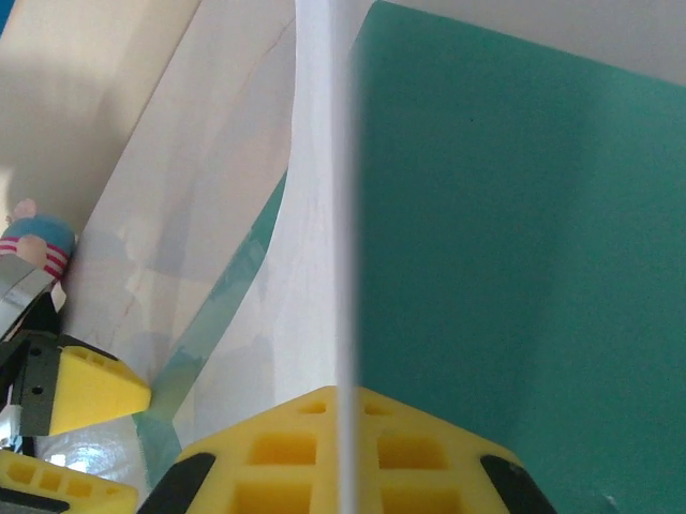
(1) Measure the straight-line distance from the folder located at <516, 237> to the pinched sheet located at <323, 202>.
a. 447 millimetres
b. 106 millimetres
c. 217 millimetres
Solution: b. 106 millimetres
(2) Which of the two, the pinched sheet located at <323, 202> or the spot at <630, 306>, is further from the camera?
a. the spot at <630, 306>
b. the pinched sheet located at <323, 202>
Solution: b. the pinched sheet located at <323, 202>
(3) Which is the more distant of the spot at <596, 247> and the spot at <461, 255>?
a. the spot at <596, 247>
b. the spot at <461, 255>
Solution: b. the spot at <461, 255>
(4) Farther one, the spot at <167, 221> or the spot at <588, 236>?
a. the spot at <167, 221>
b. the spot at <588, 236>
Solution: a. the spot at <167, 221>
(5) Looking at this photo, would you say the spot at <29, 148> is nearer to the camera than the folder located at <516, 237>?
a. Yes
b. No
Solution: b. No
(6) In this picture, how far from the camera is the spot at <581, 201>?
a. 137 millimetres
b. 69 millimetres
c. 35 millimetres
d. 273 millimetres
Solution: a. 137 millimetres
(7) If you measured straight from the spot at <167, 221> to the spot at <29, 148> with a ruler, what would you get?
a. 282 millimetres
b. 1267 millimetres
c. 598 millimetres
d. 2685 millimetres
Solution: a. 282 millimetres
